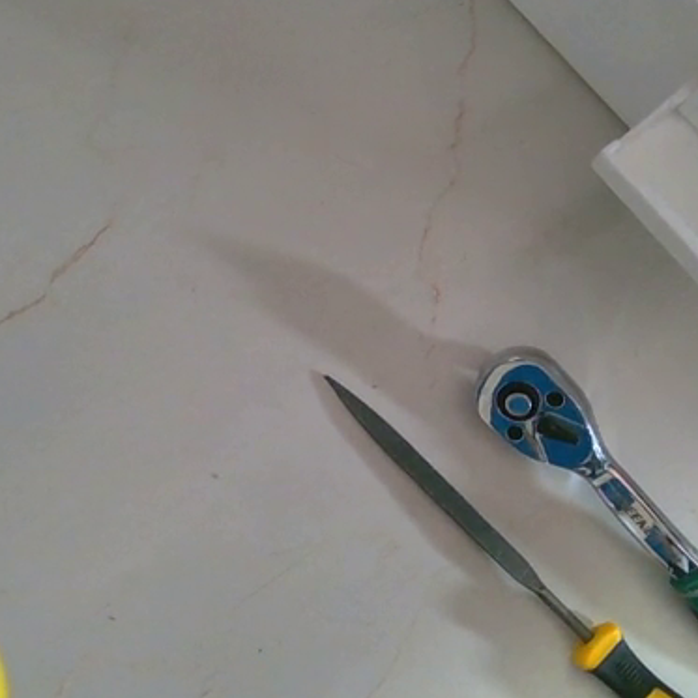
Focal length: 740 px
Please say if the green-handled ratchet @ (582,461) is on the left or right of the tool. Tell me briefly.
I'm going with right.
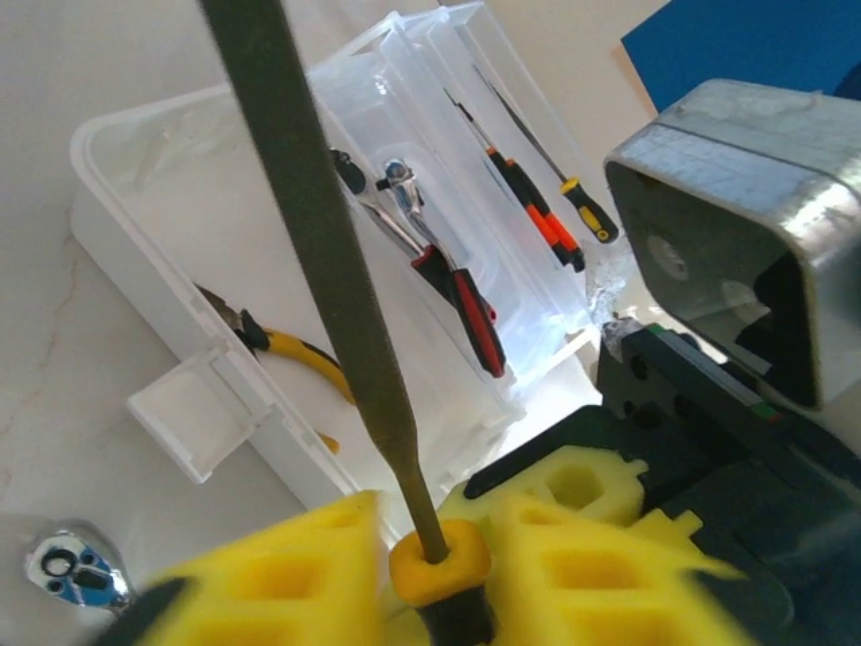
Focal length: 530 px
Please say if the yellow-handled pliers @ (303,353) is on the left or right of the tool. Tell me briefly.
I'm going with left.
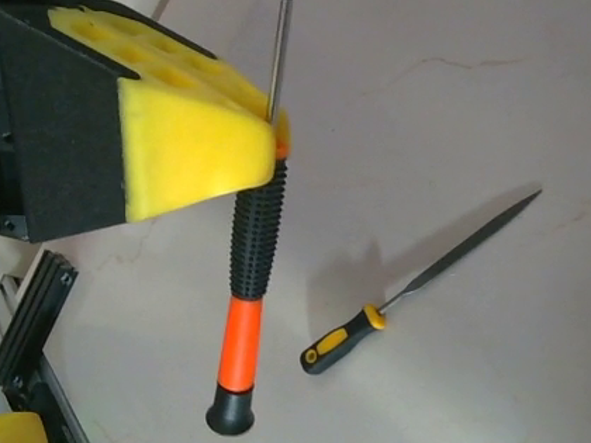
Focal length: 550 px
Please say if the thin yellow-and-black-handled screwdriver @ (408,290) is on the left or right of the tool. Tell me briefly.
I'm going with right.
